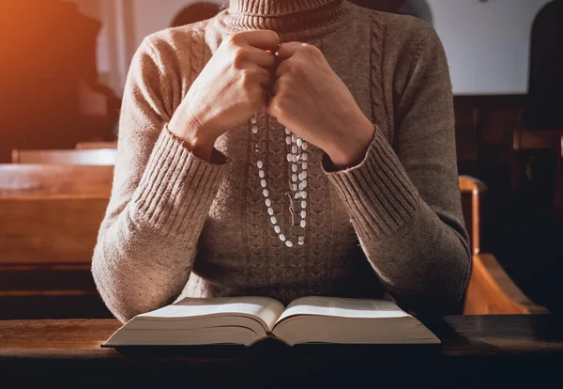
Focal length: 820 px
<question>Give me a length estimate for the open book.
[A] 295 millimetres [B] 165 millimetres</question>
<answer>[A] 295 millimetres</answer>
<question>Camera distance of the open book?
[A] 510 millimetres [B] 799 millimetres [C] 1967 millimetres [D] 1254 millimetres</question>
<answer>[B] 799 millimetres</answer>
